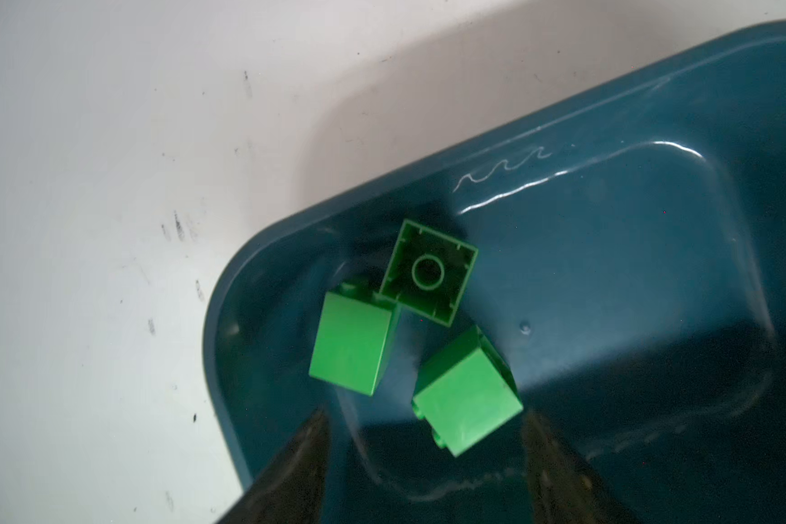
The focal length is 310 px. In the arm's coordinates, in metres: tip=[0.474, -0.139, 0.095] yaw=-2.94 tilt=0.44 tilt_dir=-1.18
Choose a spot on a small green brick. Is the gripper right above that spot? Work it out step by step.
Small green brick: at (358, 317)
Spot straight below the gripper: (433, 342)
Offset right in the picture ≈ -0.033 m
Offset up in the picture ≈ 0.020 m
Picture right, in the arm's axes = (cos(yaw), sin(yaw)) = (cos(-2.94), sin(-2.94)) = (-0.980, -0.200)
Picture up, in the arm's axes = (-sin(yaw), cos(yaw)) = (0.200, -0.980)
Move = offset right × picture right + offset up × picture up = -0.033 × (-0.980, -0.200) + 0.020 × (0.200, -0.980) = (0.036, -0.013) m
New position = tip + move = (0.474, -0.139) + (0.036, -0.013) = (0.510, -0.152) m
Length of the move = √(0.036² + (-0.013)²) = 0.038 m
Lined up (within 0.02 m)? 0.038 ≥ 0.02, so no
